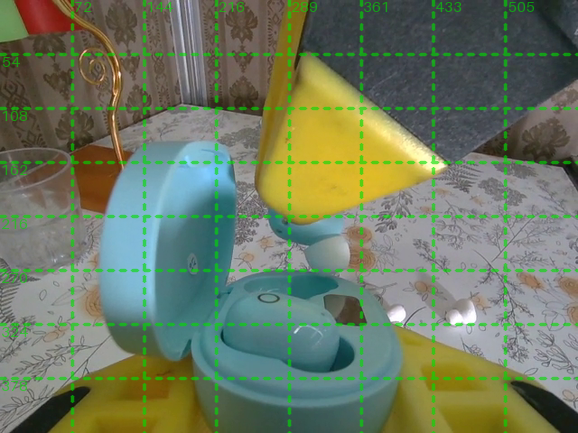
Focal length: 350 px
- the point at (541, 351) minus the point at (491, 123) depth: 8 inches
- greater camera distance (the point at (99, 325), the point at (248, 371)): the point at (99, 325)
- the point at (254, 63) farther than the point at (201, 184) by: 24 inches
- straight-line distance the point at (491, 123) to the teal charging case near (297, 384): 2 inches
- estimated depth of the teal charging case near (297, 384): 2 inches
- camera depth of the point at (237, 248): 14 inches
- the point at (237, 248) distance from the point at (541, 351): 11 inches
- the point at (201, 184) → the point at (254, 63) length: 27 inches
